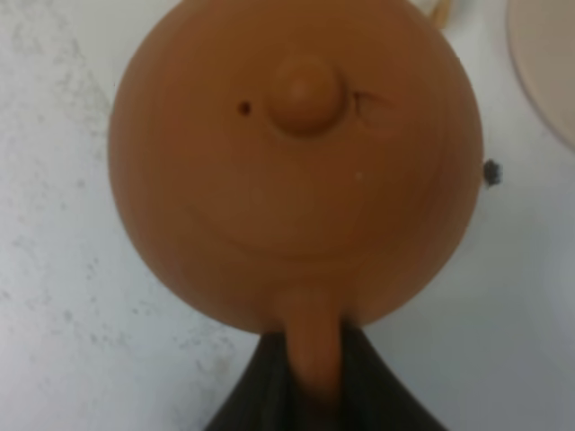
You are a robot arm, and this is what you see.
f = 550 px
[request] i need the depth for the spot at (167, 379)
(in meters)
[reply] ~0.174 m
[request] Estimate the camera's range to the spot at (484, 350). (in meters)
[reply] ~0.197 m
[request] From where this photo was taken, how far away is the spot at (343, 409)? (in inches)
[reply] ~4.0 in
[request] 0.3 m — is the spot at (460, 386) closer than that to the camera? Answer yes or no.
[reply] yes
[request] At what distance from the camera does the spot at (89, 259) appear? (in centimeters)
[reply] ~17.2 cm
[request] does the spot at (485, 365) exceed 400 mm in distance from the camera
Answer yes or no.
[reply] no
